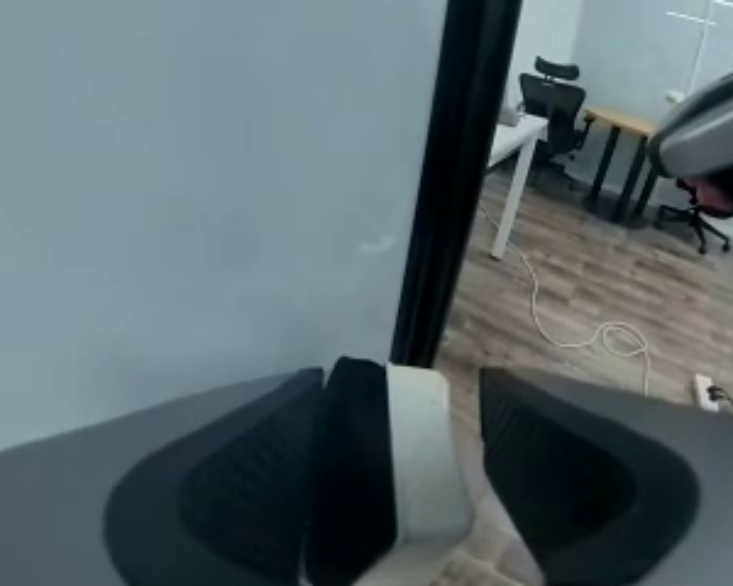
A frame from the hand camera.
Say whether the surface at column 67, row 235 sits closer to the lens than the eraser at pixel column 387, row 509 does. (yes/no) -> Yes.
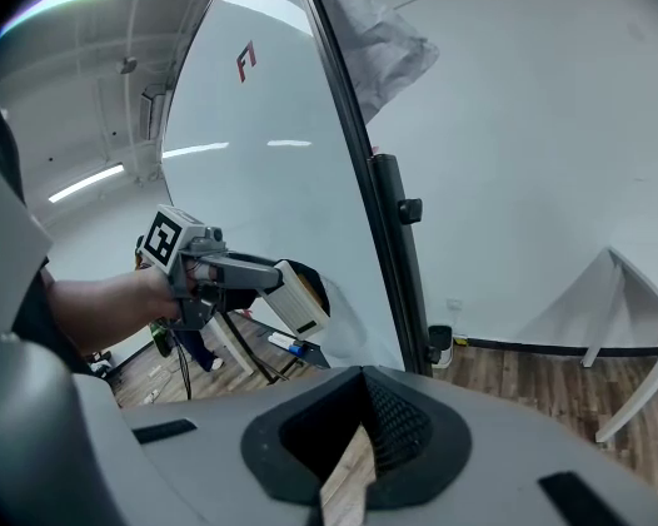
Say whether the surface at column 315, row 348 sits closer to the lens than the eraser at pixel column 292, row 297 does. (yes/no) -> No.
